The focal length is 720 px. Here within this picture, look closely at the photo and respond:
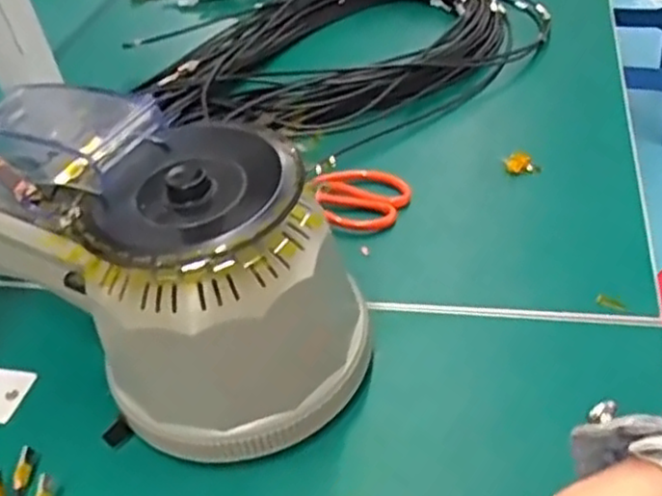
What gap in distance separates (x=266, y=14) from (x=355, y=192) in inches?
12.54

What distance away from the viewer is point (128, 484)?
41.8cm

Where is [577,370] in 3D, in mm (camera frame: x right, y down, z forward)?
(162, 80, 456)

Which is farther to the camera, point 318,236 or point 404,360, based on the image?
point 404,360

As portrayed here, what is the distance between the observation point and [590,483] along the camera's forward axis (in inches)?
12.76

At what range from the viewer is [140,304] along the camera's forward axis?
36.4cm

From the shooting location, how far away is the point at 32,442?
445 millimetres

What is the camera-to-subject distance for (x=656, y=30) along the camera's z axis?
2015mm

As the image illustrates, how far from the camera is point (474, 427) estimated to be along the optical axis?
1.492ft

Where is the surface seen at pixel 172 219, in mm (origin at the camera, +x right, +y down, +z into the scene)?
(-80, -14, 371)

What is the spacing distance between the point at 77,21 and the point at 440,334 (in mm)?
682

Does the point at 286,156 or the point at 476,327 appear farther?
the point at 476,327

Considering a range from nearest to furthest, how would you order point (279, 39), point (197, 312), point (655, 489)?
point (655, 489), point (197, 312), point (279, 39)

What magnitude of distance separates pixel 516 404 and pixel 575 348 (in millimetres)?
54

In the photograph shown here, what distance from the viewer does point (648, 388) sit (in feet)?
1.451

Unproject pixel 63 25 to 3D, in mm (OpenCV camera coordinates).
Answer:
(-323, -269, 912)

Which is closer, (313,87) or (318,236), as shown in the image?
(318,236)

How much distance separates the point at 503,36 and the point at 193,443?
1.930ft

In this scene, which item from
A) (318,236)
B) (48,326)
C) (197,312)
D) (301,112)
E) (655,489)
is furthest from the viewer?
(301,112)

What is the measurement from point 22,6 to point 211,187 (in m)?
0.226

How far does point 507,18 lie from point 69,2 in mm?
565

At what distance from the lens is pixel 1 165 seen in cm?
48.2

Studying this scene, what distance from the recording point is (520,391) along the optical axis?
1.511 ft
